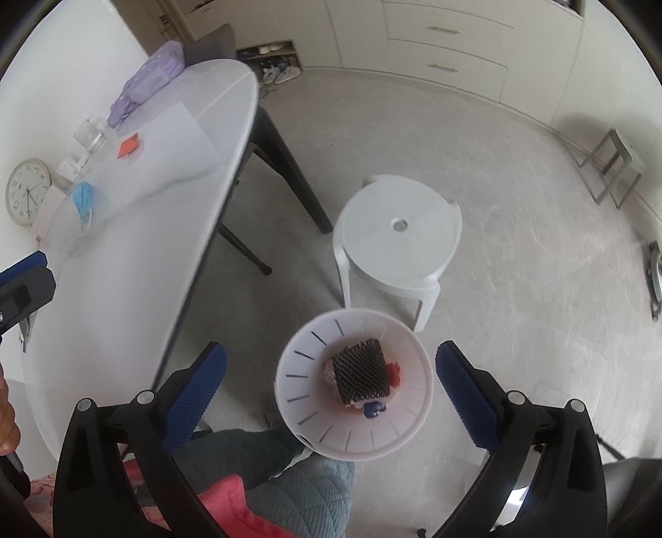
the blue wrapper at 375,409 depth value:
0.487 metres
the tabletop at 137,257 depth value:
0.254 metres
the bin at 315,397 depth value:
0.489 metres
